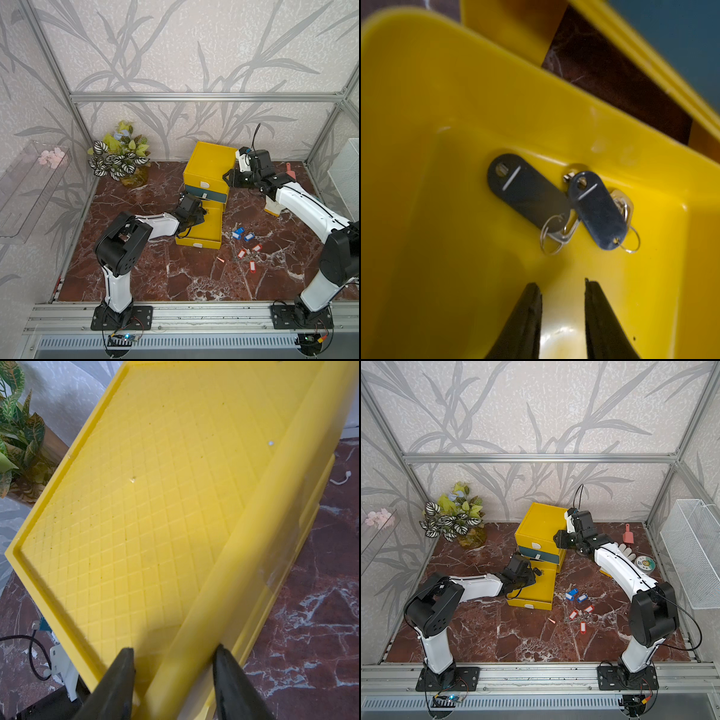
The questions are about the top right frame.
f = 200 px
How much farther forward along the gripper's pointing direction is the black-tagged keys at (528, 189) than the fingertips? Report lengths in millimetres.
The forward distance from the fingertips along the tool axis to the black-tagged keys at (528, 189) is 29 millimetres.
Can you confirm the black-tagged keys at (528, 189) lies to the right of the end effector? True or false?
False
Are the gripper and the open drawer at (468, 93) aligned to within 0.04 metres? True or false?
False
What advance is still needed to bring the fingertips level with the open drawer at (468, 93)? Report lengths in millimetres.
Depth-wise, along the approach, the open drawer at (468, 93) lies in front of the fingers by 16 millimetres.
